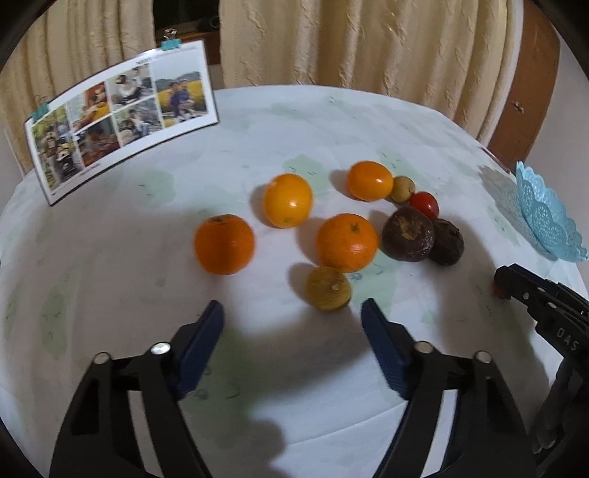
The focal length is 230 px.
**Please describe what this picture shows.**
The picture shows an assortment of round fruits on a pale, patterned table covering, with black gripper fingers in the foreground, a sheet of photographs to the left and beige curtains in the background.

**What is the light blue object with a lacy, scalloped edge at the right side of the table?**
It appears to be a decorative openwork basket or bowl.

**For this image, determine the depth of the small yellow-green citrus at (328,288). Report lengths in metres. Round it.**
0.12 m

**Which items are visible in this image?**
The image contains several orange and yellowish round fruits, a small red fruit, two dark wrinkled round fruits, a sheet of photographs with clips, a light blue basket, curtains, a covered table and black gripper parts.

**0.32 m — is the surface at (342,86) closer than that to the camera?**
nope

